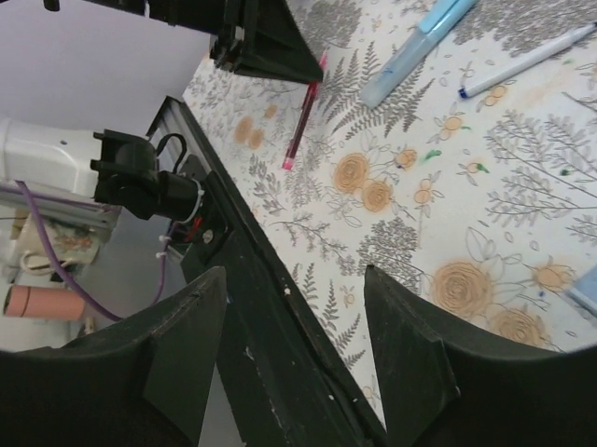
Which appears later when sweeping across the photo from right to left, the white pen at pixel column 556, row 46 or the maroon-red pen at pixel column 312, row 90? the maroon-red pen
If the rule is 'grab the white pen at pixel column 556, row 46 unless it is closer to the camera than the maroon-red pen at pixel column 312, row 90', should the white pen at pixel column 556, row 46 be grabbed? no
After mirroring the image top-to-bottom, on which side of the gripper, left or right, would the white pen at pixel column 556, row 46 sit? right
